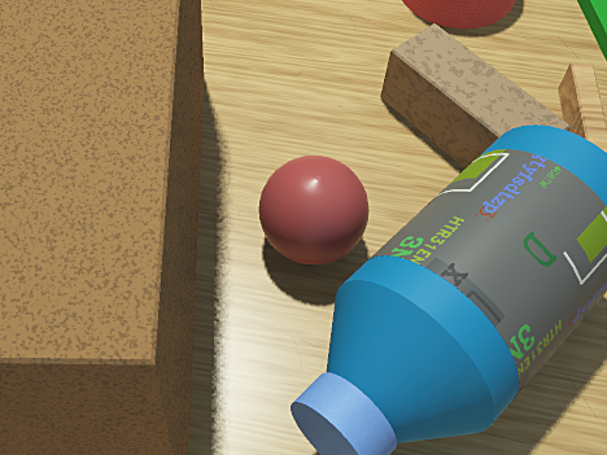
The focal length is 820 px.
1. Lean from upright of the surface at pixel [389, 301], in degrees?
Approx. 48 degrees.
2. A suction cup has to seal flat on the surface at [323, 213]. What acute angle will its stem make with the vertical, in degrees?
Approx. 37 degrees.
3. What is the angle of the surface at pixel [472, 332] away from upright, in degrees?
Approx. 66 degrees.
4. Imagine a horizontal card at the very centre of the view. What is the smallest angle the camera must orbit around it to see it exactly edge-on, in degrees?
Approx. 58 degrees.
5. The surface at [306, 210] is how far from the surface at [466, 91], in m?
Approx. 0.088 m.
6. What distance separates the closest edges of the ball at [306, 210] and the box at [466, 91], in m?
Approx. 0.051 m.
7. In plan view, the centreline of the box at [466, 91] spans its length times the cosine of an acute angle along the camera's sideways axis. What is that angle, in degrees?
Approx. 49 degrees.
